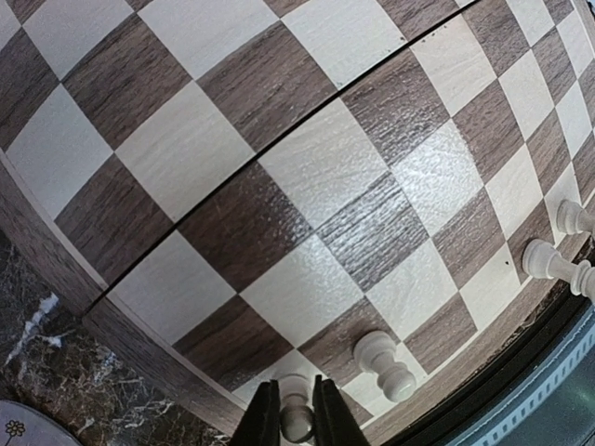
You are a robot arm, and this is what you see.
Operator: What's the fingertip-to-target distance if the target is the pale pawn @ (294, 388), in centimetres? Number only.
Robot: 1.0
